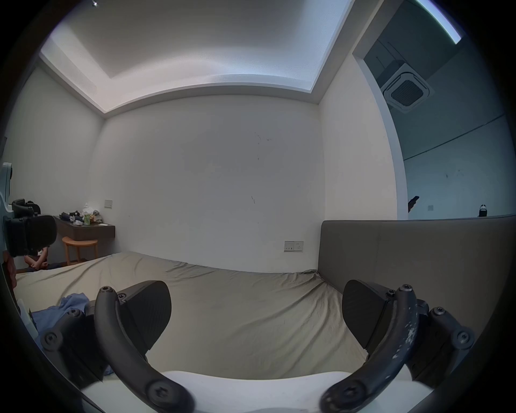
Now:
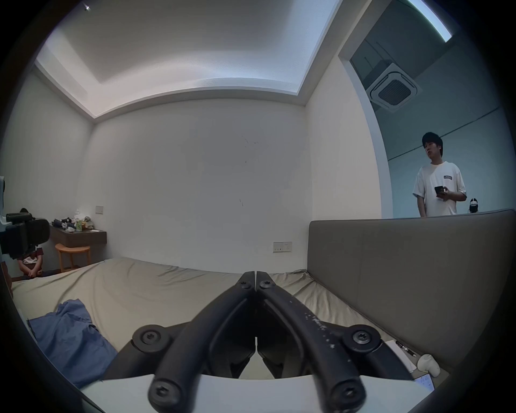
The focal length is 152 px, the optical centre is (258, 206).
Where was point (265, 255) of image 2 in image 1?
[276, 254]
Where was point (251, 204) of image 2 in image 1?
[263, 202]
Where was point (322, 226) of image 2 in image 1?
[334, 226]
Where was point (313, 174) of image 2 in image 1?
[326, 172]
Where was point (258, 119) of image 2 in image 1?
[271, 116]
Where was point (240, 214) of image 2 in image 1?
[251, 211]
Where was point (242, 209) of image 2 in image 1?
[254, 207]
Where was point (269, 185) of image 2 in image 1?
[281, 183]
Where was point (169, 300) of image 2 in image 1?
[177, 297]
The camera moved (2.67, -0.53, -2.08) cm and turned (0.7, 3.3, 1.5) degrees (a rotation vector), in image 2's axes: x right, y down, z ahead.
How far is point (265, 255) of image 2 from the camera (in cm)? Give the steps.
Match in image 1: (276, 254)
Lens distortion: small
With the camera's turn undone = (276, 254) rotated by (-0.7, -3.3, -1.5) degrees = (268, 255)
Parallax in x = 268 - 265 = 3 px, too small to triangulate
Depth ≈ 136.0 cm
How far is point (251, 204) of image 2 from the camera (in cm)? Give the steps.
Match in image 1: (263, 202)
Lens distortion: small
With the camera's turn undone = (263, 202) rotated by (-0.7, -3.3, -1.5) degrees = (254, 204)
Parallax in x = 254 - 251 = 3 px, too small to triangulate
Depth ≈ 139.2 cm
